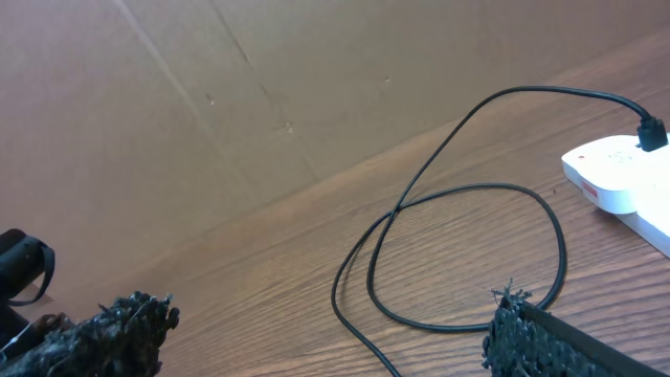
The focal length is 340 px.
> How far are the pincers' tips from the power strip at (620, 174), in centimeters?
Roughly 26.8 centimeters
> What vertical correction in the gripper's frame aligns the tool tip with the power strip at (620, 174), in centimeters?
Down: 2.4 centimeters
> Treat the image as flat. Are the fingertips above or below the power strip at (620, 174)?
Below
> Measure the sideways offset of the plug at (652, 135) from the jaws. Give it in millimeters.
Right: 224 millimeters
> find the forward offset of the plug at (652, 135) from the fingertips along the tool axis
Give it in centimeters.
Roughly 16.0 centimeters
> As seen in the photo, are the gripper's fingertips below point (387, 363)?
No
